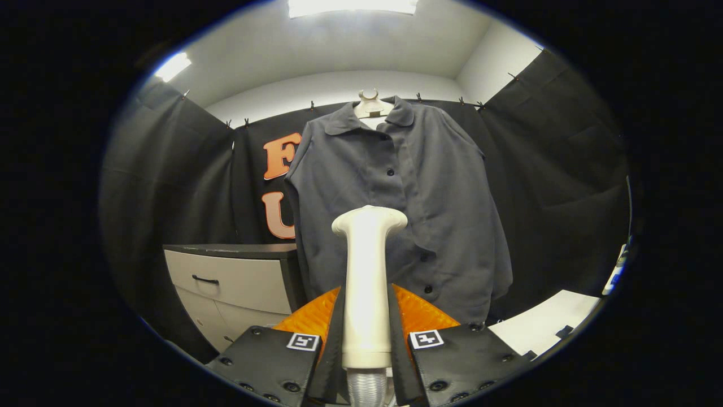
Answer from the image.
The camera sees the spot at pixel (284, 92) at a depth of 1761 mm.
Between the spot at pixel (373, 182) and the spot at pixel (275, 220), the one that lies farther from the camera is the spot at pixel (275, 220).
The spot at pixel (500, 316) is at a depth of 894 mm.
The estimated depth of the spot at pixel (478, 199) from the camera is 339 mm.
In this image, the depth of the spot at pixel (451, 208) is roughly 366 mm.
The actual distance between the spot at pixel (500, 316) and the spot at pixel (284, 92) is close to 3531 mm.
